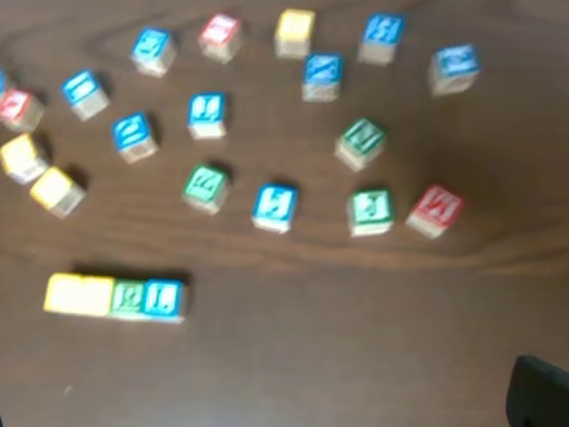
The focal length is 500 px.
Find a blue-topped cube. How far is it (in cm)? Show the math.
Location: (275, 208)
Edge pixels: (269, 230), (280, 185)
Apparent span = √((280 - 269)² + (230 - 185)²) = 46 px
Physical span ≈ 4.1 cm
Distance from the camera = focal length × physical span / apparent span = 500 × 4.1 / 46 = 44.6 cm
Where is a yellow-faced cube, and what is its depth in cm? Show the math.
Location: (295, 26)
Edge pixels: (291, 58), (297, 9)
Apparent span = √((297 - 291)² + (58 - 9)²) = 49 px
Physical span ≈ 4.6 cm
Distance from the camera = focal length × physical span / apparent span = 500 × 4.6 / 49 = 46.9 cm
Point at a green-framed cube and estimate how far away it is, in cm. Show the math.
Location: (370, 202)
Edge pixels: (348, 214), (393, 210)
Apparent span = √((393 - 348)² + (214 - 210)²) = 45 px
Physical span ≈ 3.7 cm
Distance from the camera = focal length × physical span / apparent span = 500 × 3.7 / 45 = 41.1 cm
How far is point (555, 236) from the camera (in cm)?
42.2
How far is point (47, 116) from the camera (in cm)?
53.4
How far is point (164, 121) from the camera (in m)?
0.51
